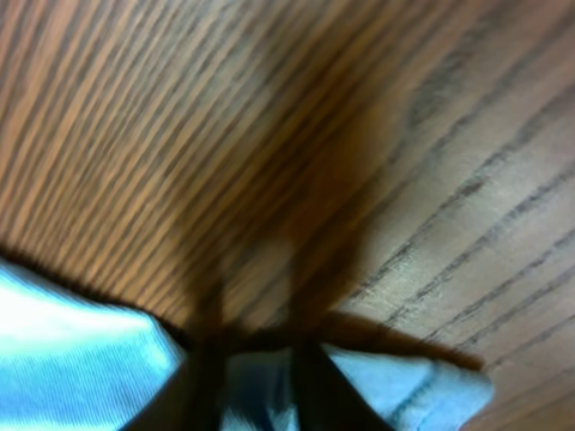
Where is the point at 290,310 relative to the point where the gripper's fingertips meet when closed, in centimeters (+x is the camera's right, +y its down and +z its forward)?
(0.8, -1.0, 0.7)

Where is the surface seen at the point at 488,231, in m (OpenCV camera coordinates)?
(0.043, 0.003, 0.087)

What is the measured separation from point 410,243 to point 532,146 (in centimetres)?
3.0

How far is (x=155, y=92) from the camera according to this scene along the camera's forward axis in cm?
7.9

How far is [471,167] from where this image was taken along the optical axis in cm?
8.1

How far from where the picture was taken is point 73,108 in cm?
8.2

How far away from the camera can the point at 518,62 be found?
7.2 cm

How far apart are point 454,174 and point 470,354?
50 mm

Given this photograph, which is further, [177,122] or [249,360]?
[249,360]

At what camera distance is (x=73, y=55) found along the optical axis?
7.7cm

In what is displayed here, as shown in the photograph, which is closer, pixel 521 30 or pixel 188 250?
pixel 521 30

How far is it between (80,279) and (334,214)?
7.2 cm

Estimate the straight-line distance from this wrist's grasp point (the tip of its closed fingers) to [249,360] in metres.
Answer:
0.010

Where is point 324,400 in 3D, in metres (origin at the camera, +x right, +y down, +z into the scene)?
(0.006, 0.030, 0.063)

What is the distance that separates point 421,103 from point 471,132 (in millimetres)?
12

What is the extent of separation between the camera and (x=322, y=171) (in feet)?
0.275

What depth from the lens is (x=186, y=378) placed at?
67 millimetres

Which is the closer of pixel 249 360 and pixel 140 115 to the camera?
pixel 140 115

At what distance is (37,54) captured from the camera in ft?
0.254

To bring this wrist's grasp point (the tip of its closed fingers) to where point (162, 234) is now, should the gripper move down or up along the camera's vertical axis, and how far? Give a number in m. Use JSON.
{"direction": "up", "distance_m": 0.030}

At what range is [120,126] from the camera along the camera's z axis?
3.28 inches

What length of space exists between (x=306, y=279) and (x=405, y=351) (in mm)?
33

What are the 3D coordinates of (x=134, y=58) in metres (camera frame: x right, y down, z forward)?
(-0.031, -0.032, 0.076)

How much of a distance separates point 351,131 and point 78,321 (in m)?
0.086

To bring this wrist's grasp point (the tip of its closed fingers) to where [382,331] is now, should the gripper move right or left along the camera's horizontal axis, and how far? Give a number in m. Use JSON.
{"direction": "right", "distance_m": 0.032}
